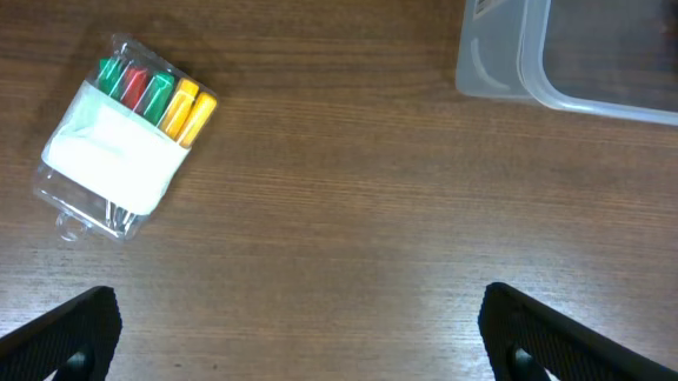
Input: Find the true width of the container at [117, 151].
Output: 6.9 centimeters
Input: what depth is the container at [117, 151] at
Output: 21.8 centimeters
